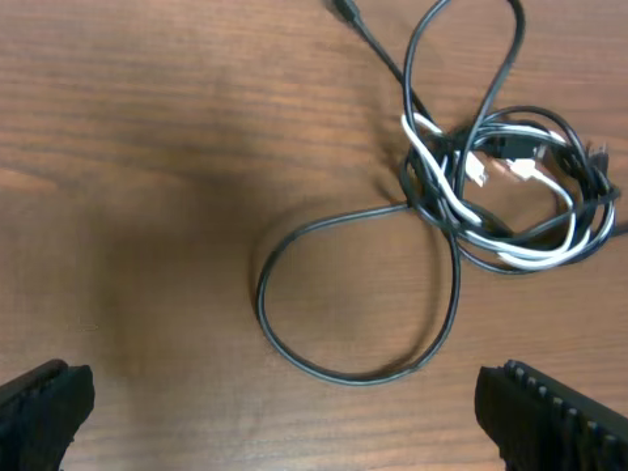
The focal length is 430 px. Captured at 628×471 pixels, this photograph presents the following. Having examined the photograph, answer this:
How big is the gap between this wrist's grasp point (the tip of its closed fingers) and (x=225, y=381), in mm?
137

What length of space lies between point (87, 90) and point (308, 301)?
18.3cm

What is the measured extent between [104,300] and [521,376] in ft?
0.65

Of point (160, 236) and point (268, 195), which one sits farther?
point (268, 195)

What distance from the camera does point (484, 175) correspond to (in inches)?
11.82

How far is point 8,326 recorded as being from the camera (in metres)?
0.20

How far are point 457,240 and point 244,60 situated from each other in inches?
7.25

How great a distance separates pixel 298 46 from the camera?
0.30 meters

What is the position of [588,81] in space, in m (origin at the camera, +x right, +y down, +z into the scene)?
(0.224, -0.126, 0.361)

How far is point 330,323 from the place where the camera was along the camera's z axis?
0.24m

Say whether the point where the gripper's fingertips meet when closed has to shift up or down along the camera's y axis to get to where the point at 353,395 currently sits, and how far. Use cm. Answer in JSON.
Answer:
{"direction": "down", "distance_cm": 5.4}

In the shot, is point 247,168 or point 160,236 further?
point 247,168

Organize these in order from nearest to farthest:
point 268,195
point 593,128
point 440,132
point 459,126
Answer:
1. point 268,195
2. point 440,132
3. point 459,126
4. point 593,128

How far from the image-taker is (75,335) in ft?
0.68

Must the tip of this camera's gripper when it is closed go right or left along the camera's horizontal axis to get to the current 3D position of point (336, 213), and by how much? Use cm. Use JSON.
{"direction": "right", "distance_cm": 2.1}

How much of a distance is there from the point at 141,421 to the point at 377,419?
4.86 inches

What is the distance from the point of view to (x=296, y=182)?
26.5 cm

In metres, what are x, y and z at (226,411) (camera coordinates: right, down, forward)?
(-0.045, 0.090, 0.215)

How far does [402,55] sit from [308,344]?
0.22 meters

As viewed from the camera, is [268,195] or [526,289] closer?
[268,195]

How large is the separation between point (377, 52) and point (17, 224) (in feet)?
0.85

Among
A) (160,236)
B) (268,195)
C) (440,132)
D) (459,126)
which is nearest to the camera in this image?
(160,236)

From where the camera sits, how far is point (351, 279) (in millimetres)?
255

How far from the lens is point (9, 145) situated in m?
0.23

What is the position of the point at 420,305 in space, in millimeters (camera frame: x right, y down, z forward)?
(64, 42, 262)

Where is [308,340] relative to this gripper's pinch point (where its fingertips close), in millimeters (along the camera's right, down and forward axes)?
(3, 25, 142)

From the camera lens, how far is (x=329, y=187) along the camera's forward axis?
0.883ft
